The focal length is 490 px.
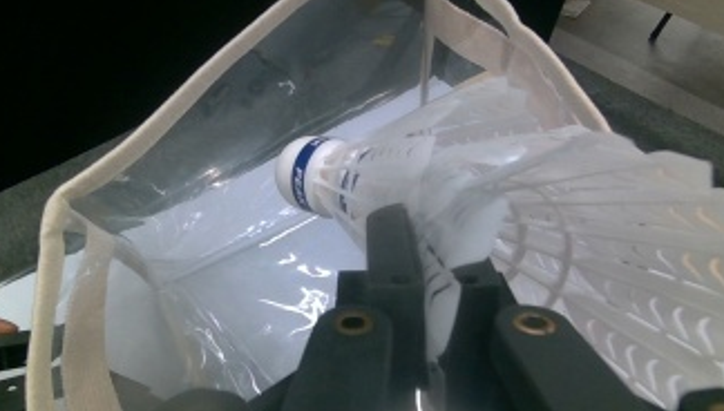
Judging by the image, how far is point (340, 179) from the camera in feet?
0.557

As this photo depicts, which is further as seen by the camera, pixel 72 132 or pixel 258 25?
pixel 72 132

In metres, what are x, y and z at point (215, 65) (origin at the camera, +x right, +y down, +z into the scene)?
(-0.062, -0.059, 0.207)

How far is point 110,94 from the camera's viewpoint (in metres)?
1.136

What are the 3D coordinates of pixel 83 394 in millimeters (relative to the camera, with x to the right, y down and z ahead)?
(-118, 80, 206)

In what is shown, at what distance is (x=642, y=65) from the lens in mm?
1597

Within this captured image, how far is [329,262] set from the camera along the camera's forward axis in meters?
0.377

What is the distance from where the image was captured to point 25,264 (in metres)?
1.170

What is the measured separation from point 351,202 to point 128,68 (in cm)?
112.2

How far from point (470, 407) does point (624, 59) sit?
72.90 inches

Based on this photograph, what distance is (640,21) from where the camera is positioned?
1.755 metres

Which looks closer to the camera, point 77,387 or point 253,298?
point 77,387

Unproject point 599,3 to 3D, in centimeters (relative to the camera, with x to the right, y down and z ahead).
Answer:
(90.8, -77.2, 183.9)

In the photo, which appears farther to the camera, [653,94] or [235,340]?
[653,94]

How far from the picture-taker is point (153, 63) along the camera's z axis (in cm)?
112.8

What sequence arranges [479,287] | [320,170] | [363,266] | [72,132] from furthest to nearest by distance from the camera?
[72,132]
[363,266]
[320,170]
[479,287]

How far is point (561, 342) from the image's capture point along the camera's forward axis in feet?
0.214

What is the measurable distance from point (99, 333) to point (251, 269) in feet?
0.533

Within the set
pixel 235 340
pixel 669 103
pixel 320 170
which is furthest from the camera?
pixel 669 103

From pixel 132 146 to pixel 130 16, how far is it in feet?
3.275

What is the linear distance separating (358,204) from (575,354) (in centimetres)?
10.5

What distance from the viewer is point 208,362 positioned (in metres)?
0.323

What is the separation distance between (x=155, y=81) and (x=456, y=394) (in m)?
1.241
